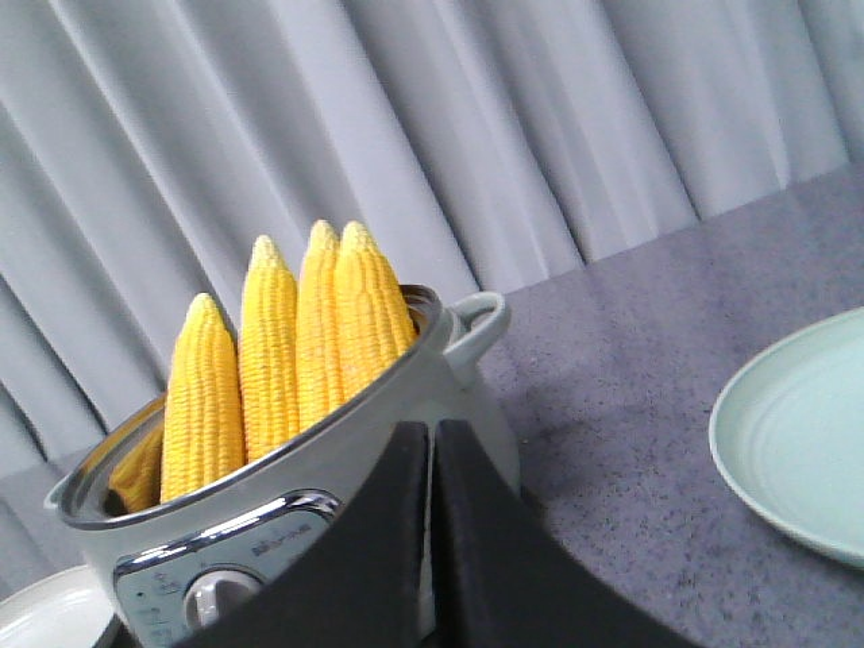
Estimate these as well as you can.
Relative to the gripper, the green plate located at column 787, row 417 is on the right.
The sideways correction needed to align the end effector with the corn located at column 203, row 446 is 5 inches to the left.
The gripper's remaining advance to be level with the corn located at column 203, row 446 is 10 inches.
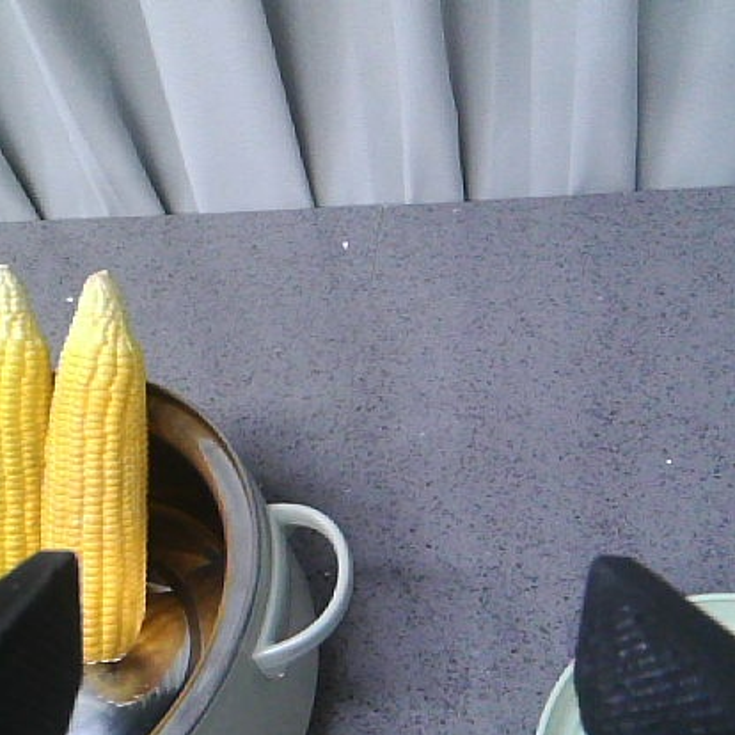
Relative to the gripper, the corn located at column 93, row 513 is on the left.
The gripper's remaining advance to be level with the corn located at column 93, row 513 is 10 inches.
